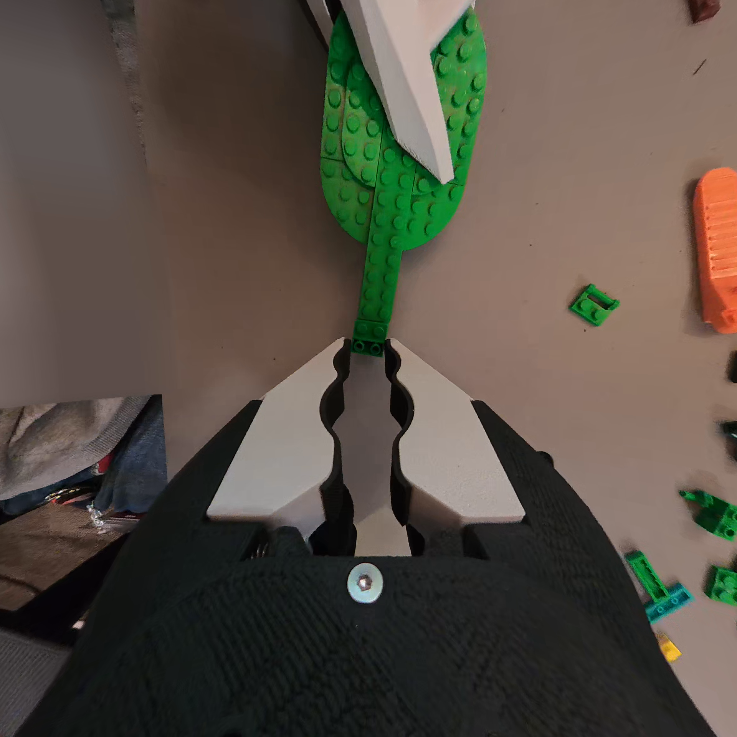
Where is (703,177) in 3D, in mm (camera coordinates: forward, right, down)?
(139, 151, -86)

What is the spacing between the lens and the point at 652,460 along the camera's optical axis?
0.15 meters

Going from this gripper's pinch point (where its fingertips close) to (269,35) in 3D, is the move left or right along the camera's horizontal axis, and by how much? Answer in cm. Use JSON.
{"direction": "left", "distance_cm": 5.4}

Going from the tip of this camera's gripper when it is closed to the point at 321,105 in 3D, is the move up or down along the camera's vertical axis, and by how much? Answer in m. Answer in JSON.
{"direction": "up", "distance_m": 0.128}

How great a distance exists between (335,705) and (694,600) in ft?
0.71

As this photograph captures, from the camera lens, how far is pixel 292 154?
6.73 inches

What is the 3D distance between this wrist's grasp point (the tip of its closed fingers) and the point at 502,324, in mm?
71

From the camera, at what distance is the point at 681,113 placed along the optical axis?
0.469 ft

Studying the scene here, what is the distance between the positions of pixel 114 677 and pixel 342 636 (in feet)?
0.10

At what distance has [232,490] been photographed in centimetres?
6.9

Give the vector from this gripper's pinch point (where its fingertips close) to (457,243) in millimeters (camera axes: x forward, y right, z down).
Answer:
(9, 47, -52)

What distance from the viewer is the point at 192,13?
0.570 feet

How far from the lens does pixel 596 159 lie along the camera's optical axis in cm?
15.0

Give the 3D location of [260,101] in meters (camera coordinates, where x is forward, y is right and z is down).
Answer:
(0.171, -0.060, -0.148)

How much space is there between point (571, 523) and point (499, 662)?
0.03m

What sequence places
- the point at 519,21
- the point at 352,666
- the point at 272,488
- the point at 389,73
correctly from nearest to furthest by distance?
the point at 352,666 < the point at 272,488 < the point at 389,73 < the point at 519,21

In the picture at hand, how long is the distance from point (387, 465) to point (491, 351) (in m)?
0.09

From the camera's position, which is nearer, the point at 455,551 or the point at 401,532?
the point at 455,551

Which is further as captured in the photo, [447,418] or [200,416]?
[200,416]

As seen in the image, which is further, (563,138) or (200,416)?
(200,416)

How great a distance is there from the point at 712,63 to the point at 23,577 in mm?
1934

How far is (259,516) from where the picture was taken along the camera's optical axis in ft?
0.21

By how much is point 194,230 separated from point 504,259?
0.577 ft

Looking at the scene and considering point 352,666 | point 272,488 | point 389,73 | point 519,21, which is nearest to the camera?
point 352,666

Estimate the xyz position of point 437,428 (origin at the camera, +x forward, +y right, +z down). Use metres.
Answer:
(0.085, 0.019, 0.016)

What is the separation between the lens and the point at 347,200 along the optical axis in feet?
0.44

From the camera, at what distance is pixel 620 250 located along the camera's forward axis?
5.93 inches
